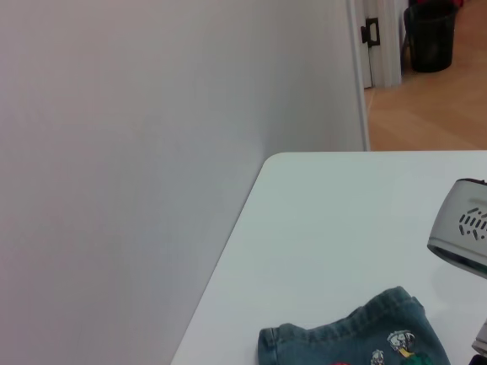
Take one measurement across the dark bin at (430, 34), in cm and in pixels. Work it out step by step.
Real size: about 18.3 cm
Opposite edges: (407, 36), (453, 36)
Size in the image = 453 - 407 = 46 px
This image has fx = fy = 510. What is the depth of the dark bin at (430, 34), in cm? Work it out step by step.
Distance = focal length * real size / size in the image = 510 * 18.3 / 46 = 202.9 cm
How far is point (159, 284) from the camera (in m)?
0.520
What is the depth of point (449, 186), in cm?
64.8
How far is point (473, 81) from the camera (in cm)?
206.7
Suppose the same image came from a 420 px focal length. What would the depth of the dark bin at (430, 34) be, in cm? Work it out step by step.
Distance = focal length * real size / size in the image = 420 * 18.3 / 46 = 167.1 cm
